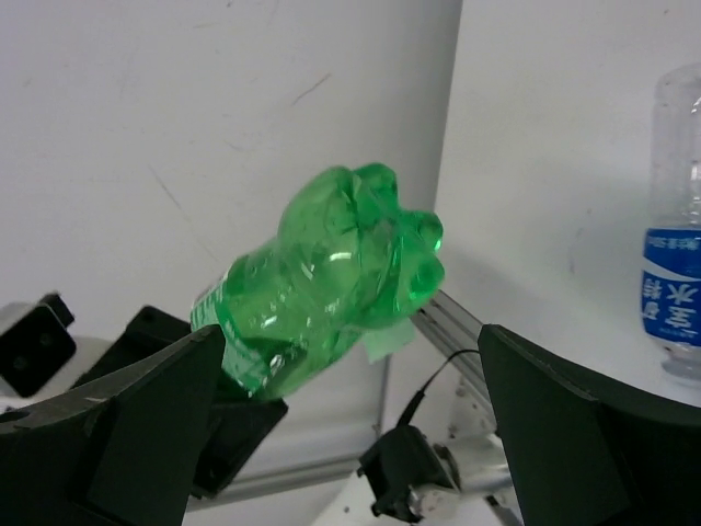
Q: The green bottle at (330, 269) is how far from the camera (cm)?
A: 15.0 centimetres.
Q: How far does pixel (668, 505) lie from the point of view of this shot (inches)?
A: 2.4 inches.
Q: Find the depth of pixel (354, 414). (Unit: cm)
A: 88.4 centimetres.
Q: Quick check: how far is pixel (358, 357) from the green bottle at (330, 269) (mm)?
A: 714 millimetres.
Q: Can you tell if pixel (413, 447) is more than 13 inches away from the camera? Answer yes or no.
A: Yes.
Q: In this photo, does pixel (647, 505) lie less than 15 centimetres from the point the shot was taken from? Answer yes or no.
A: Yes.
